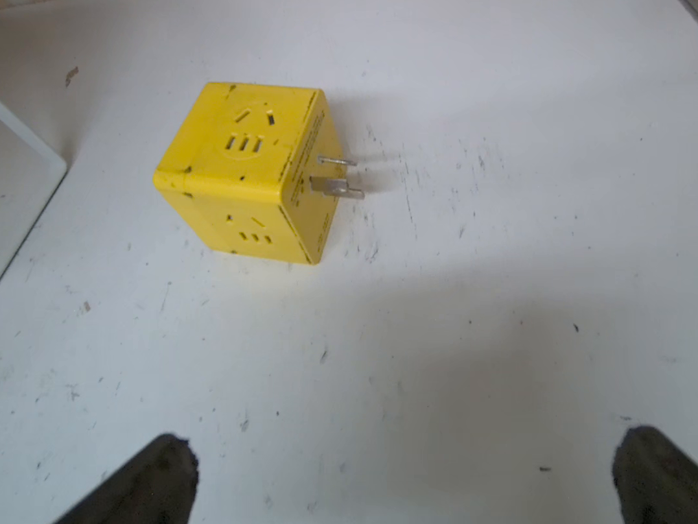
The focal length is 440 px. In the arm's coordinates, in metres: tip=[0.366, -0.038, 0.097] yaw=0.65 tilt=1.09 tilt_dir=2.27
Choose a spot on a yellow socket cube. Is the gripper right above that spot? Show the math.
Yellow socket cube: at (246, 174)
Where the gripper would land: (419, 497)
Offset right in the picture ≈ -0.066 m
Offset up in the picture ≈ 0.100 m
Picture right, in the arm's axes = (cos(yaw), sin(yaw)) = (cos(0.65), sin(0.65)) = (0.796, 0.605)
Picture up, in the arm's axes = (-sin(yaw), cos(yaw)) = (-0.605, 0.796)
Move = offset right × picture right + offset up × picture up = -0.066 × (0.796, 0.605) + 0.100 × (-0.605, 0.796) = (-0.113, 0.040) m
Target = tip + move = (0.366, -0.038) + (-0.113, 0.040) = (0.253, 0.002) m
Length of the move = √((-0.113)² + 0.040²) = 0.120 m
Lined up (within 0.02 m)? 0.120 ≥ 0.02, so no
